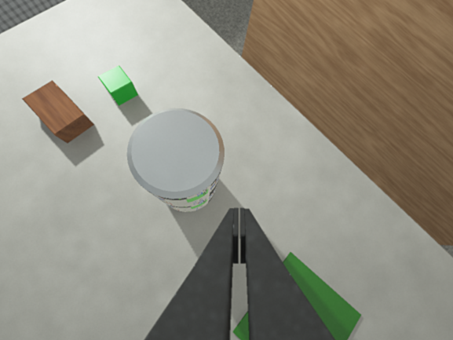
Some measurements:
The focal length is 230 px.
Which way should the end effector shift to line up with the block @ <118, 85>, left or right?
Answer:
left
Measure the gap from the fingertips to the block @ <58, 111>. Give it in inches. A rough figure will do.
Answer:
10 inches
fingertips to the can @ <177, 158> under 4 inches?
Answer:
yes
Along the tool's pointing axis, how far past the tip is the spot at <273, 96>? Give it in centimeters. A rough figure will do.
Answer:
23 centimeters
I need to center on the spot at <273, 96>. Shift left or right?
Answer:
right
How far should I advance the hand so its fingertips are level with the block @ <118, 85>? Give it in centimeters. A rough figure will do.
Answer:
17 centimeters
